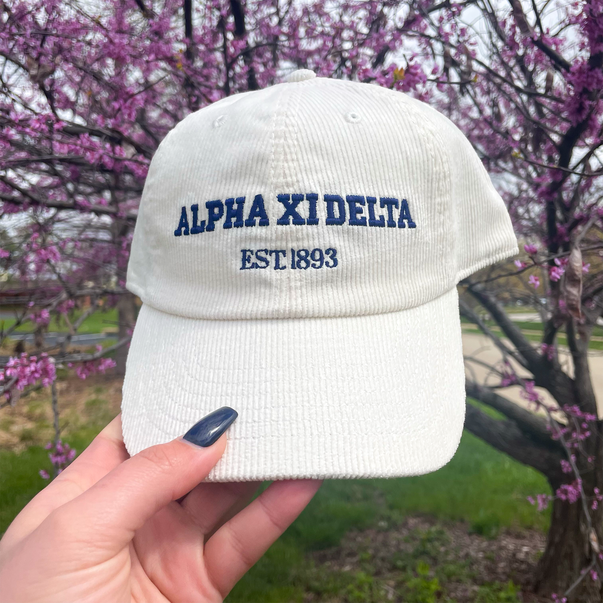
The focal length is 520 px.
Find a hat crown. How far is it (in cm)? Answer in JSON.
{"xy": [311, 205], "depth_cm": 24.9}
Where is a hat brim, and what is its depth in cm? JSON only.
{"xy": [305, 391], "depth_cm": 23.8}
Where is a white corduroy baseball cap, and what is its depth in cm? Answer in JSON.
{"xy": [309, 280], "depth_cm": 25.0}
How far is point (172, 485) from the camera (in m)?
0.238
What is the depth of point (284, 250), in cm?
24.9
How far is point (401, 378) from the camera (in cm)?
25.1
